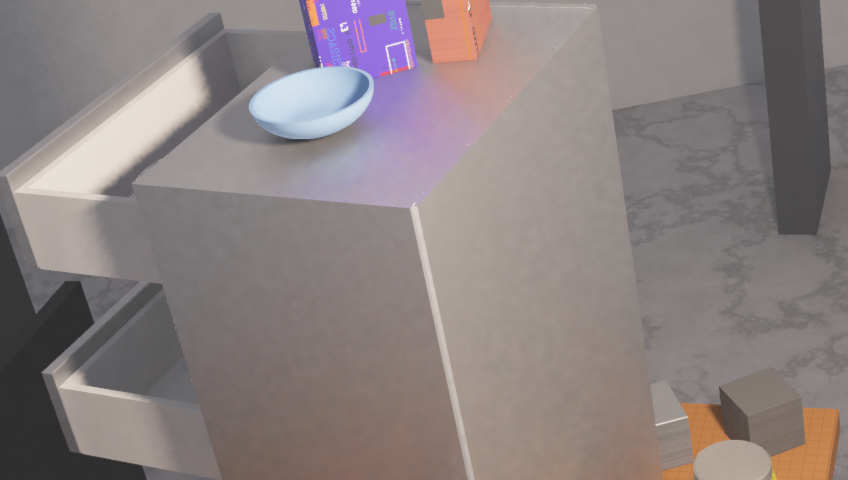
foreground pick, the bowl located at (x=313, y=102) vs the cube located at (x=763, y=412): the bowl
point (x=705, y=473) depth from viewpoint: 1.4 metres
dist the cube located at (x=763, y=412) to point (x=591, y=65): 0.4 metres
camera proximity point (x=838, y=222) vs the box located at (x=671, y=427): the box located at (x=671, y=427)
